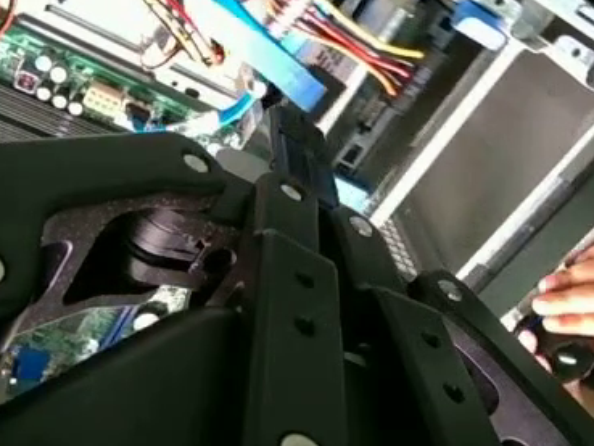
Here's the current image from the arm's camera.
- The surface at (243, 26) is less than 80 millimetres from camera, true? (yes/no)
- no
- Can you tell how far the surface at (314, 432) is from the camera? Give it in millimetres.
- 70 millimetres
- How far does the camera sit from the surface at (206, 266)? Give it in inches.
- 4.6 inches
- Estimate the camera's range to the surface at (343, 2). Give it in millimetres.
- 269 millimetres
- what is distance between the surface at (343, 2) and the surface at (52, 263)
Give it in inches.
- 8.2 inches
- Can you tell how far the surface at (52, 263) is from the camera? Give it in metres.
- 0.094 metres
